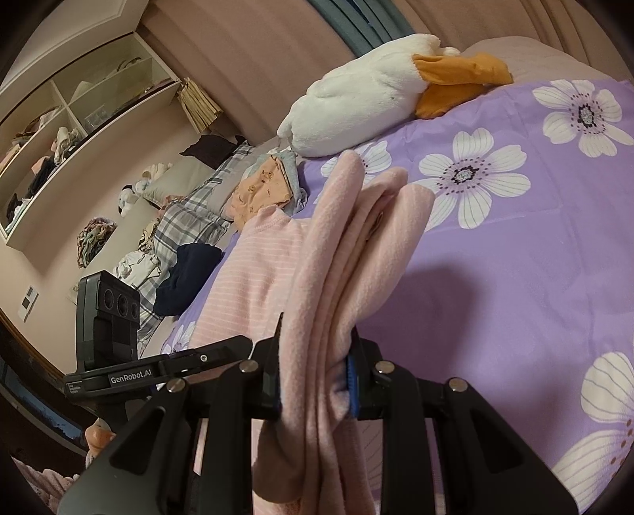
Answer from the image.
<question>What's the range from the camera to the spot at (401, 235), in m? Answer in a sentence.</question>
<answer>The spot at (401, 235) has a depth from the camera of 0.105 metres.</answer>
<question>From this vantage point, how far off is the spot at (394, 246), in m? Answer in a sentence.</question>
<answer>The camera's distance to the spot at (394, 246) comes out to 0.104 metres.</answer>
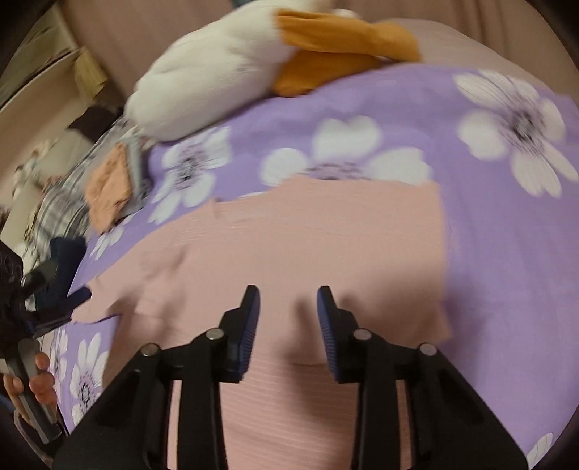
<question>What's the range from the camera to the spot at (440, 79), in m? Answer in a sentence.</question>
<answer>The spot at (440, 79) has a depth from the camera of 0.173 metres.</answer>
<question>From this vantage point, how far off is the spot at (389, 79), in m? Answer in a sentence.</question>
<answer>The camera's distance to the spot at (389, 79) comes out to 0.209 metres.</answer>
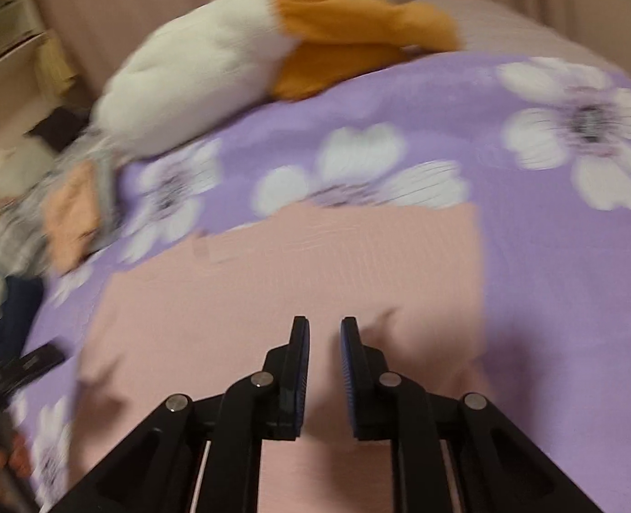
<question>What's the range from the camera to the spot at (529, 321), in m? Answer in a sentence.</question>
<answer>The spot at (529, 321) has a depth from the camera of 0.127 metres.</answer>
<question>From this vantage point, how far off is the spot at (97, 333), in m? Answer in a sentence.</question>
<answer>The camera's distance to the spot at (97, 333) comes out to 0.273 metres.</answer>
